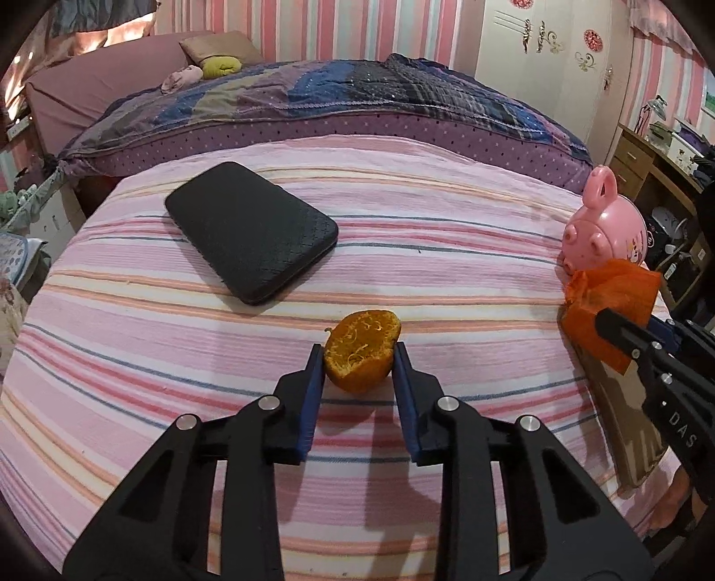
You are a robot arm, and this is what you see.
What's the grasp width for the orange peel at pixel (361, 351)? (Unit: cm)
2.8 cm

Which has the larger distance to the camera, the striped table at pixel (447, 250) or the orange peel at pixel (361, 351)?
The striped table

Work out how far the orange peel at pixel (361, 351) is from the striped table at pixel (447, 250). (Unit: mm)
109 mm

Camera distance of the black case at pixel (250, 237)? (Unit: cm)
16.8 cm

